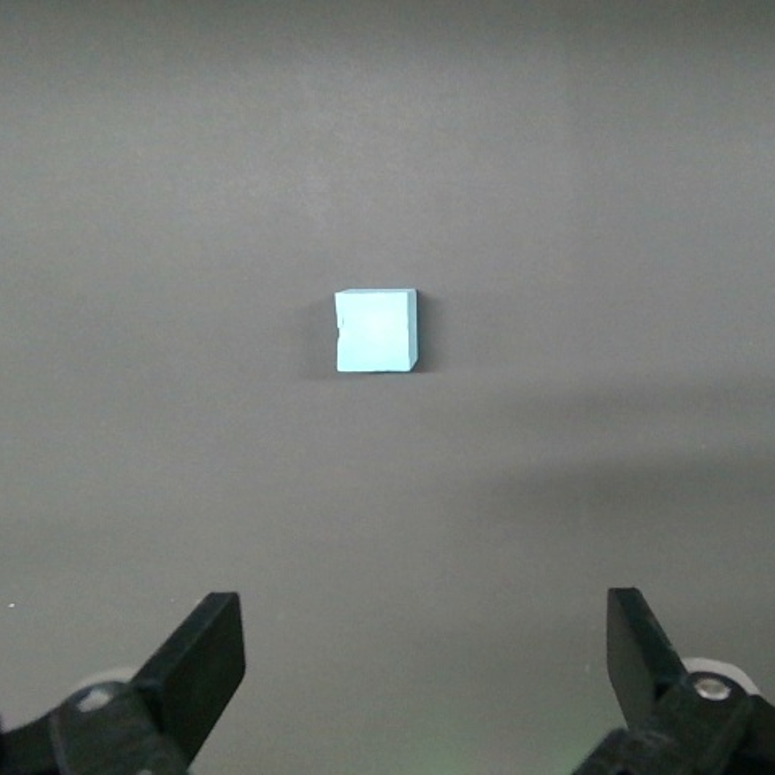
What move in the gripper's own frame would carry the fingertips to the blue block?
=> 0.061 m to the left / 0.092 m up / 0.335 m forward.
